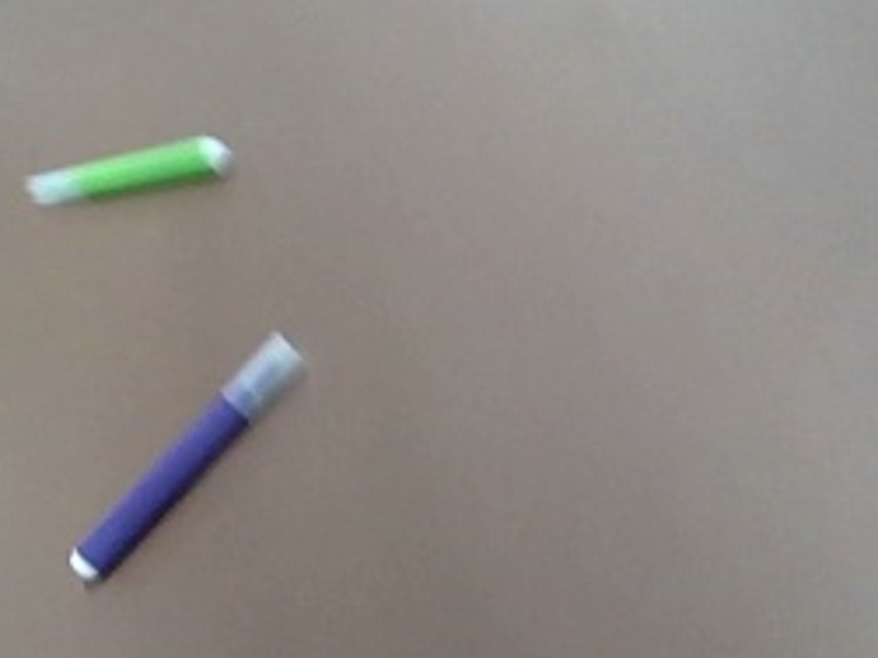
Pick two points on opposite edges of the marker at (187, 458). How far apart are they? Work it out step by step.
Actual size ≈ 13.0 cm
Opposite edges: (79, 571), (292, 349)
Size in pixels = √((292 - 79)² + (571 - 349)²) = 308 px
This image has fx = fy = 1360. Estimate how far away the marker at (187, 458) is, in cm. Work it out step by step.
Distance = focal length × actual size / size in pixels = 1360 × 13.0 / 308 = 57.4 cm
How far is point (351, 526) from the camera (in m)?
0.518
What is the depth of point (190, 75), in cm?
73.1
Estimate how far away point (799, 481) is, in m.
0.428
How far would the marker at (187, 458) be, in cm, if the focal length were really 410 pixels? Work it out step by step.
Distance = focal length × actual size / size in pixels = 410 × 13.0 / 308 = 17.3 cm
